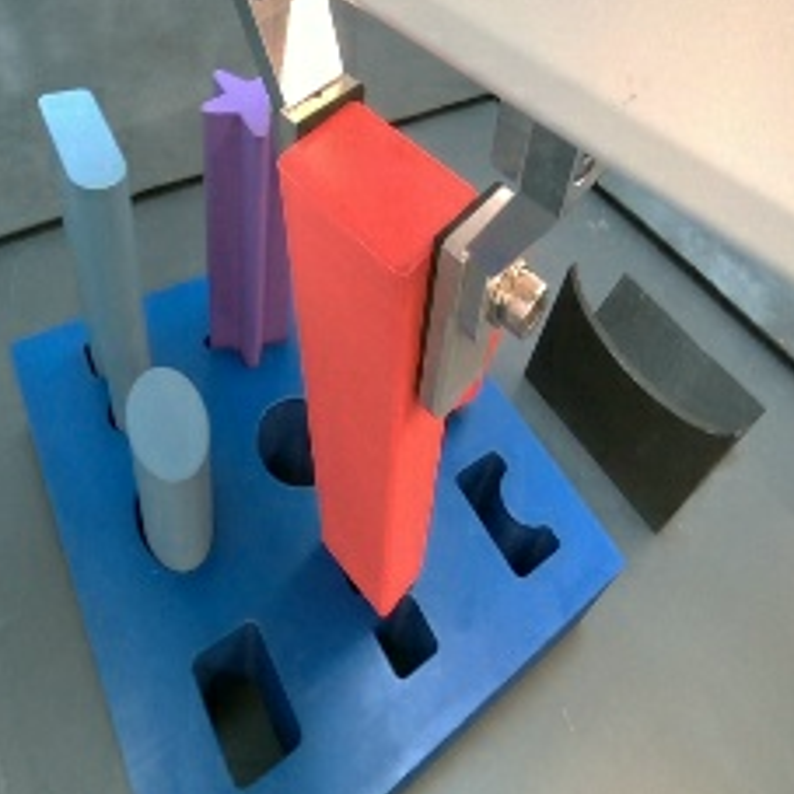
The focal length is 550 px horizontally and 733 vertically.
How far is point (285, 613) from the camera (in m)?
0.231
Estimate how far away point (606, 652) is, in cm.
30.1
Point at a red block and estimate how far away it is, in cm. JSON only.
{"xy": [365, 204], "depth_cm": 11.7}
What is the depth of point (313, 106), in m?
0.129
